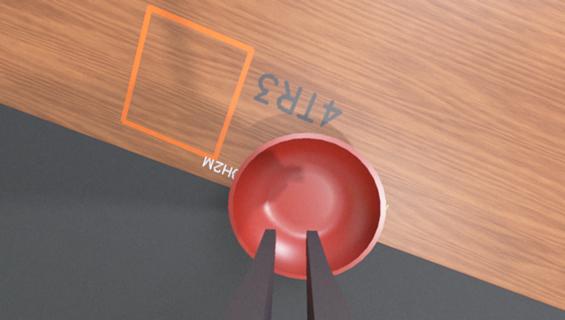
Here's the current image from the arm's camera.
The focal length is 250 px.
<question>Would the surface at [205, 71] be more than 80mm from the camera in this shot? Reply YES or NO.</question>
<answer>YES</answer>
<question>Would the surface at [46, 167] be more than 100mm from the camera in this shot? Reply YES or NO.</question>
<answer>YES</answer>
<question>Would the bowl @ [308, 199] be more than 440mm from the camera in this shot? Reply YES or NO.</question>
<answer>NO</answer>
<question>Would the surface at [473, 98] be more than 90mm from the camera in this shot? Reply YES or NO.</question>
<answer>YES</answer>
